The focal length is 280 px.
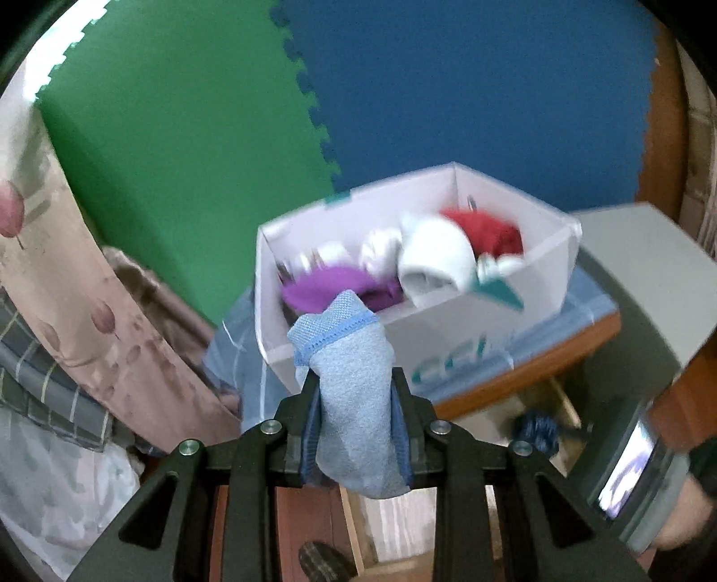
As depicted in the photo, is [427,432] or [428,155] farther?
[428,155]

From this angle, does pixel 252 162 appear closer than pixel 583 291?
No

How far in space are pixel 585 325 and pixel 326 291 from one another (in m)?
0.29

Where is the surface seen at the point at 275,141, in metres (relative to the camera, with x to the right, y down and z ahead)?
(-0.155, -0.307, 0.443)

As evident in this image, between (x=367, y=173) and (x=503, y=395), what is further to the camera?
(x=367, y=173)

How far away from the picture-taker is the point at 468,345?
220 millimetres

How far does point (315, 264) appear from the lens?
327mm

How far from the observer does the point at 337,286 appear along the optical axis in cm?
26.5

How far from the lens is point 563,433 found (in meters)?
0.31

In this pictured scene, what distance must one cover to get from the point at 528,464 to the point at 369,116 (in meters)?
0.54

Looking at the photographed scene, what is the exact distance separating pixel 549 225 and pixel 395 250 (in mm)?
180

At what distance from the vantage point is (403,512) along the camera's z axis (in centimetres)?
32.5

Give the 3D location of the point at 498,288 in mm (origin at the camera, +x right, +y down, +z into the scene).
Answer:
(103, -11, 182)

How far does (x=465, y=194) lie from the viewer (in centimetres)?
35.5

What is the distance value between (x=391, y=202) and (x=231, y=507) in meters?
0.37

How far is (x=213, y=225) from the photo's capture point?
0.53 m

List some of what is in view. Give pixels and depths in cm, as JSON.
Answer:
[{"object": "light blue underwear", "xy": [353, 403], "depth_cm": 10.4}, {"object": "shoe box", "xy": [448, 326], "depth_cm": 19.2}]

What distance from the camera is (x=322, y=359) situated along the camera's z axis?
0.11 metres
